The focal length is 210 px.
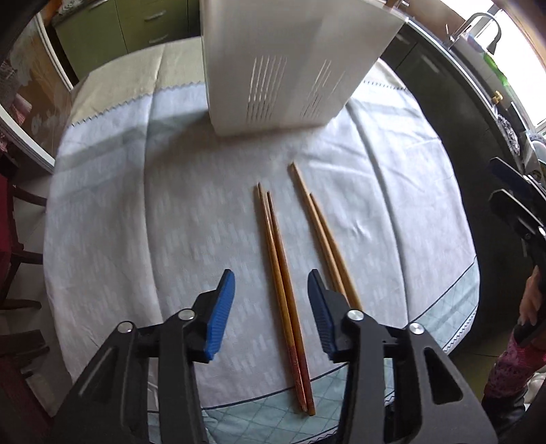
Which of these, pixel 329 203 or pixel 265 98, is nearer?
pixel 265 98

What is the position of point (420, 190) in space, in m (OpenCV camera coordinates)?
(0.199, -0.043, 0.231)

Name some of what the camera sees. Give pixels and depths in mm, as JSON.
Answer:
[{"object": "pale checked tablecloth", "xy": [170, 212], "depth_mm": 168}]

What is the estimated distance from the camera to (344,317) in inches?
2.96

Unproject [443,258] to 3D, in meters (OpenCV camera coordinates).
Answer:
(0.234, 0.050, 0.216)

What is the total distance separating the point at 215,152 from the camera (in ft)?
0.618

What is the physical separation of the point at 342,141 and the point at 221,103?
0.464 ft

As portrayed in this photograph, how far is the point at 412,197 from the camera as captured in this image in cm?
22.4

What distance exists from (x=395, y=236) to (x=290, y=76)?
19.1cm

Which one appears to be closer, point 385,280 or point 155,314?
point 155,314

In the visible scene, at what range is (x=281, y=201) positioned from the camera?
189mm

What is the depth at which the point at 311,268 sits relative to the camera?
180mm

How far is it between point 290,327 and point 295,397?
79 millimetres

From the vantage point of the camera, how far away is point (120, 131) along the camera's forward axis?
0.573 ft

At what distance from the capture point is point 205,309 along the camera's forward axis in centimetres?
8.1

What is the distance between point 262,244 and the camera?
0.177m

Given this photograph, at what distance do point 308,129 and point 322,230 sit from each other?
113 mm
